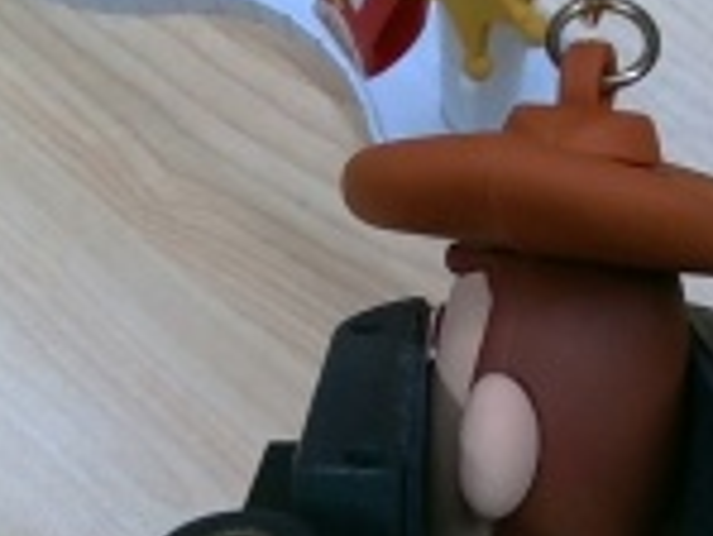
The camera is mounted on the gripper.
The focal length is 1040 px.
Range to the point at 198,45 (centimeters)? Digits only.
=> 29.2
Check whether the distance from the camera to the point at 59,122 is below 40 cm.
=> yes
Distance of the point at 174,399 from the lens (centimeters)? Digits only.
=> 27.8
